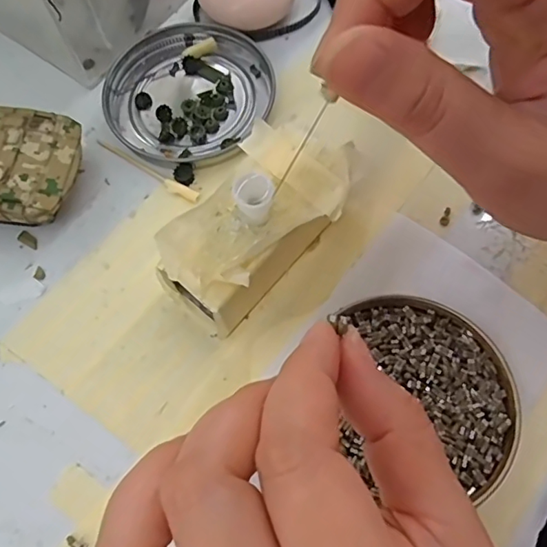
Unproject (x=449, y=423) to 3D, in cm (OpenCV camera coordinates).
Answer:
(6.3, 5.4, 19.4)

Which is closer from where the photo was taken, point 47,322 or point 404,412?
point 404,412

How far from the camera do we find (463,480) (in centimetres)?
18.9

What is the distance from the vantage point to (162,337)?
219mm

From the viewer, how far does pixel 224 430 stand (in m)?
0.120

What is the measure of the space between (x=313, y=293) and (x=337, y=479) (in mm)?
115

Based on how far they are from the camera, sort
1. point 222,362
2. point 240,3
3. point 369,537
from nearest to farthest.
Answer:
point 369,537, point 222,362, point 240,3

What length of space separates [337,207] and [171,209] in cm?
8.0

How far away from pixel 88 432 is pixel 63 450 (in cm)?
1.1

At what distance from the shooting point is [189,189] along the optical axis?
240 millimetres

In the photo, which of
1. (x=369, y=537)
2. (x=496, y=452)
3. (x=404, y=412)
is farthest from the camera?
(x=496, y=452)

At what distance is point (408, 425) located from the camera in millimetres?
138

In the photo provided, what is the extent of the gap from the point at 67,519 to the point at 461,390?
15.0cm

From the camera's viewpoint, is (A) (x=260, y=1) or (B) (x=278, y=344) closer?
(B) (x=278, y=344)

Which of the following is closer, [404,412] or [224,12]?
[404,412]

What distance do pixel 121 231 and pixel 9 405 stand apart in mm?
83

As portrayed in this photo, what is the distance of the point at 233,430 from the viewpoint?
0.396 ft

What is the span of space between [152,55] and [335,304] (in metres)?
0.159

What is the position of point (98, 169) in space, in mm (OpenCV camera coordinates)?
(-80, -48, 250)

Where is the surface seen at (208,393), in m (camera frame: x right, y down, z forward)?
(-0.025, 0.046, 0.210)

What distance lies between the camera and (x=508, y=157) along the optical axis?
0.439ft

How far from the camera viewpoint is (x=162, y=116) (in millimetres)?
255

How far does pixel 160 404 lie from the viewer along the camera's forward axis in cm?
20.8
